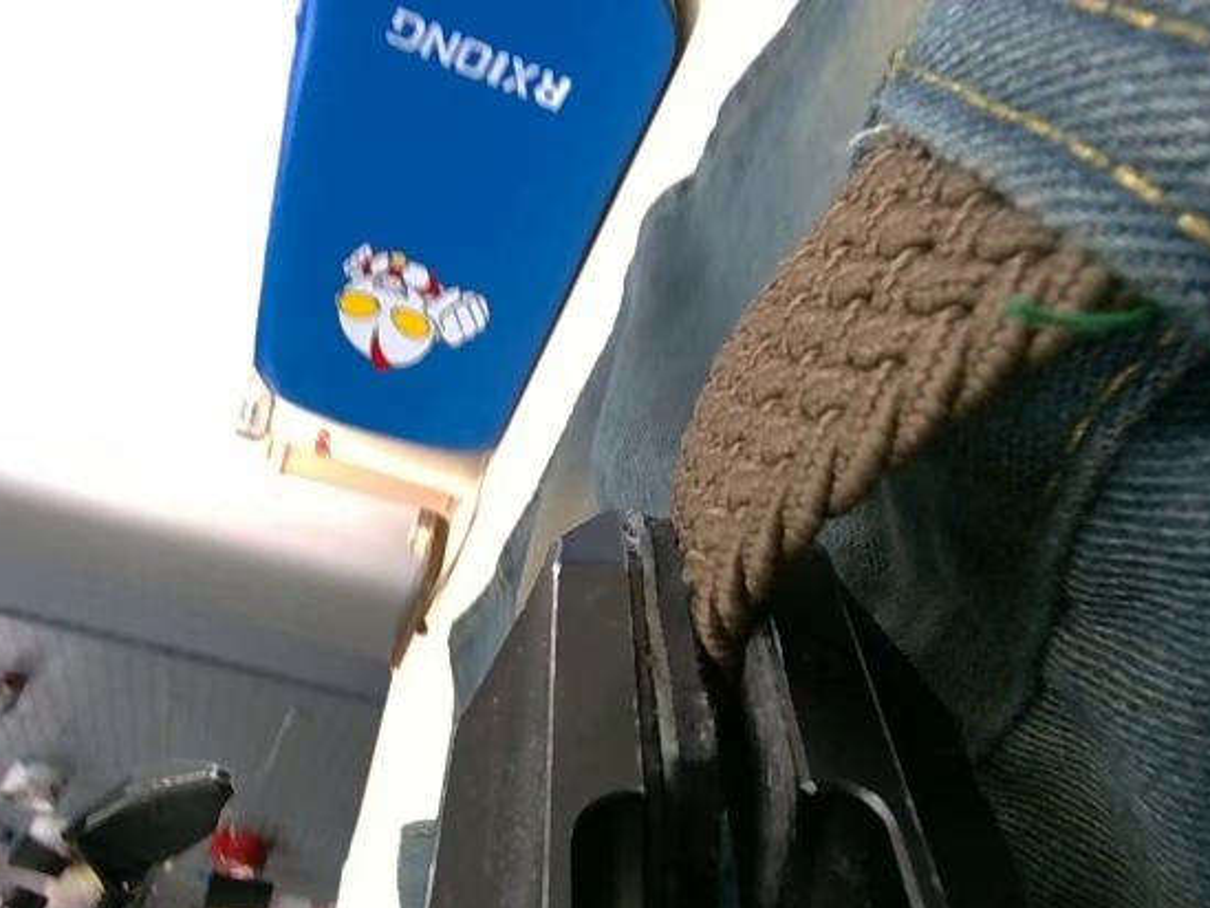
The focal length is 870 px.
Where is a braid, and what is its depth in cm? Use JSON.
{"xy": [856, 384], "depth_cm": 6.1}
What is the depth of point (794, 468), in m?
0.06
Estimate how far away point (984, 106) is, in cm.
5.9
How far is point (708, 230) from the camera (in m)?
0.32
